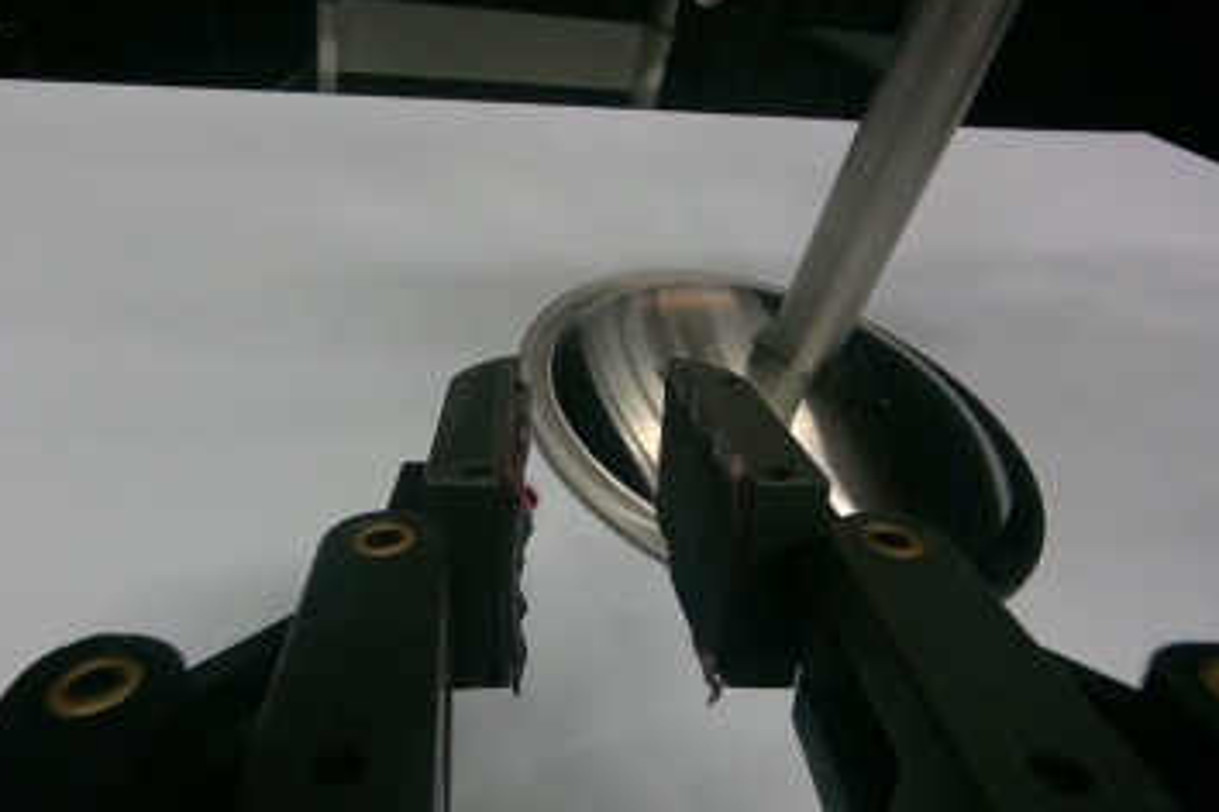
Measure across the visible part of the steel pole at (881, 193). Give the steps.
True size: about 1.9 cm
Edge pixels: (838, 172), (915, 210)
Size in the image = sqrt((915 - 838)^2 + (210 - 172)^2) = 86 px
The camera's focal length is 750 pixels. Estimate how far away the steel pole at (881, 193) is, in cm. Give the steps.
Distance from the camera = focal length * true size / size in the image = 750 * 1.9 / 86 = 16.6 cm
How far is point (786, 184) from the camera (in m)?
0.36
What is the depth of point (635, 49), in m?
1.65
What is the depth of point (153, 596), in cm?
13.6
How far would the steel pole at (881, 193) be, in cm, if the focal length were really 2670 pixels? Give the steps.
Distance from the camera = focal length * true size / size in the image = 2670 * 1.9 / 86 = 59.0 cm
